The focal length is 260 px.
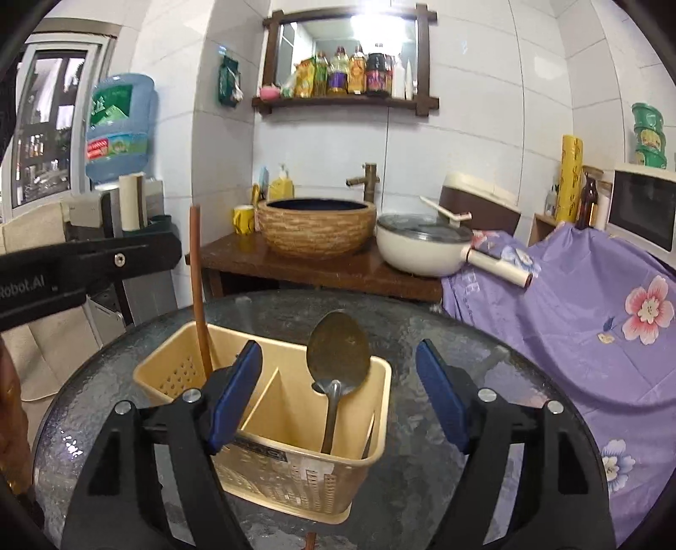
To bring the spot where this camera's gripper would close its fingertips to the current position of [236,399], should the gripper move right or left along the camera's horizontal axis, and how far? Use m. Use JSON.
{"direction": "left", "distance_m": 0.039}

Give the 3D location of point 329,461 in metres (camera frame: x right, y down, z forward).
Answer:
(-0.003, 0.078, 0.088)

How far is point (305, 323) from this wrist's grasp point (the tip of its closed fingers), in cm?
34.5

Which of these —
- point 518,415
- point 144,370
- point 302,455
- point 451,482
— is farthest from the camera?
point 451,482

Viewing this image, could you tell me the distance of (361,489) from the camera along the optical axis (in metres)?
0.18

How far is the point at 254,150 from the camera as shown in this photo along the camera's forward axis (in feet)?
3.47

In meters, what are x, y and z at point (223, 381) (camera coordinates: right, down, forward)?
(-0.043, 0.040, 0.085)

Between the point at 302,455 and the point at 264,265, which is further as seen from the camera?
the point at 264,265

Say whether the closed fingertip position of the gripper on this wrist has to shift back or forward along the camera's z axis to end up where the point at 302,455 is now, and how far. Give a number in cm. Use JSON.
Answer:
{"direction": "back", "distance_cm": 3.9}

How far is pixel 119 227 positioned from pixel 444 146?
47.90 inches

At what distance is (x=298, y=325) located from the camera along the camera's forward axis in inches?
17.99

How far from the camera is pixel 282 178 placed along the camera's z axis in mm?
1025

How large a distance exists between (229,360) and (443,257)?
0.57 m

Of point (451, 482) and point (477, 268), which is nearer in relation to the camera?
point (451, 482)

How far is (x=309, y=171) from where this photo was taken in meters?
1.05

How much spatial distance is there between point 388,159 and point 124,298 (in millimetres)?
1127

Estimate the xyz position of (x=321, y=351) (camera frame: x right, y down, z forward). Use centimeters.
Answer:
(-0.9, 4.5, 14.6)

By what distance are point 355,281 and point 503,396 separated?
44.7 cm

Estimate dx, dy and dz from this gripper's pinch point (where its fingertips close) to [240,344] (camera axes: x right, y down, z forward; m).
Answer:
(-0.069, 0.013, 0.039)

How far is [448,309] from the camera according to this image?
1.967 ft

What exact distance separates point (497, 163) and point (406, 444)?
3.538ft

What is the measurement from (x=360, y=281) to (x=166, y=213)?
758 millimetres

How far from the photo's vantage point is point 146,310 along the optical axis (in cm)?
78.1

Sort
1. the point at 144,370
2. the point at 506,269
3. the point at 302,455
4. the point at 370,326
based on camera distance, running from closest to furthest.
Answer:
the point at 302,455, the point at 144,370, the point at 370,326, the point at 506,269

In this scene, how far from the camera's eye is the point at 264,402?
0.14 meters

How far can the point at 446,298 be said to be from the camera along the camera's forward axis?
2.023 feet

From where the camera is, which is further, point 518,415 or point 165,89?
point 165,89
